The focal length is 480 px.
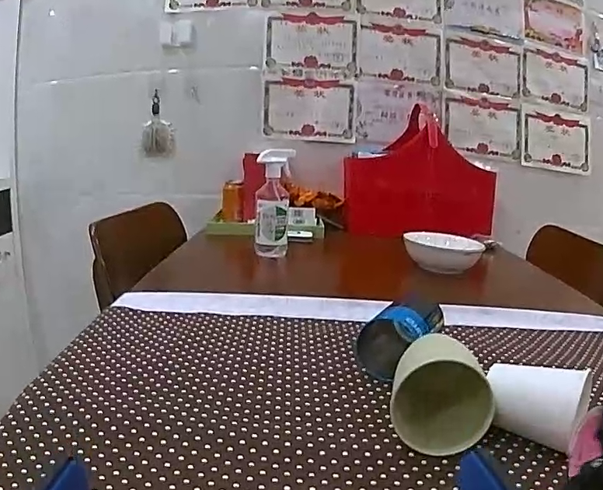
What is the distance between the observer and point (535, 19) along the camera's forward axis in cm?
135.4

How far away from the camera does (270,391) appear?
42.5 cm

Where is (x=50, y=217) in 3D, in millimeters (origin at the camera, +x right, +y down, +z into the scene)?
(-838, -119, 1458)

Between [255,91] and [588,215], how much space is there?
1.197 m

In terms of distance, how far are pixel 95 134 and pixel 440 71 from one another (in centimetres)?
109.3

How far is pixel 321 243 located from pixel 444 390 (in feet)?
2.523

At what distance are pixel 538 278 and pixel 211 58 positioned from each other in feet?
3.578

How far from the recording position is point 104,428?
13.41 inches

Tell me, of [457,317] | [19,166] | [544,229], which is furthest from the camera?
[19,166]

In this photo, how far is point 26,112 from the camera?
4.546ft

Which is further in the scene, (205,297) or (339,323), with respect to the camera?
(205,297)

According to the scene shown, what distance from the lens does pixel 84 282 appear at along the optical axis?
59.15 inches

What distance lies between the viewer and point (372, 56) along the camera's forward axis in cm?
138.5

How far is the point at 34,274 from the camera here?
1.493m

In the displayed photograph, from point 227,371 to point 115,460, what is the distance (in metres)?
0.170

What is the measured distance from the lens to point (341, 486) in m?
0.298

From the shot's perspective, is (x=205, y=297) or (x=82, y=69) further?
(x=82, y=69)

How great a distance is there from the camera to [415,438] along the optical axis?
341mm

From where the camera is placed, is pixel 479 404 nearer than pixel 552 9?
Yes

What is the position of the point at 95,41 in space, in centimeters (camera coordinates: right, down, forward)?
(-64.0, -68.4, 135.3)

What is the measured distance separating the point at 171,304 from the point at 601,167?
153.5 centimetres

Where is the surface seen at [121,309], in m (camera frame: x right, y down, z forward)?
(-0.240, 0.082, 0.605)

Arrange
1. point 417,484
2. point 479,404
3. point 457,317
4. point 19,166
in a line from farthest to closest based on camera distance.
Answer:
1. point 19,166
2. point 457,317
3. point 479,404
4. point 417,484
